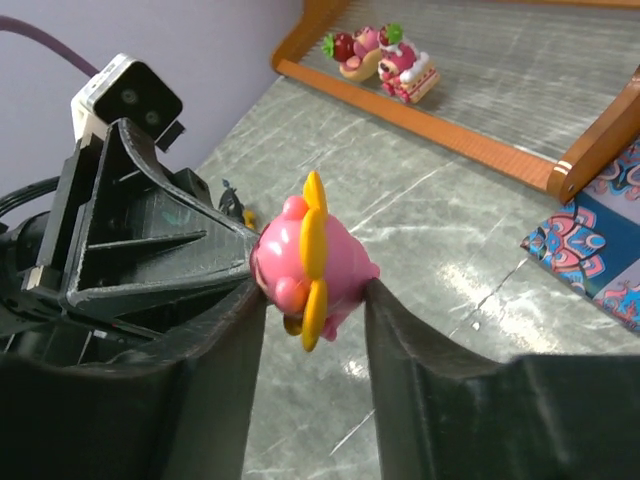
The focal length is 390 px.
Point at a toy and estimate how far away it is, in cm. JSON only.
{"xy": [310, 265], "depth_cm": 11.7}
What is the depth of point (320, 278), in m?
0.120
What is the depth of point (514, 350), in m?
0.259
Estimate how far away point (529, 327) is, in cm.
26.1
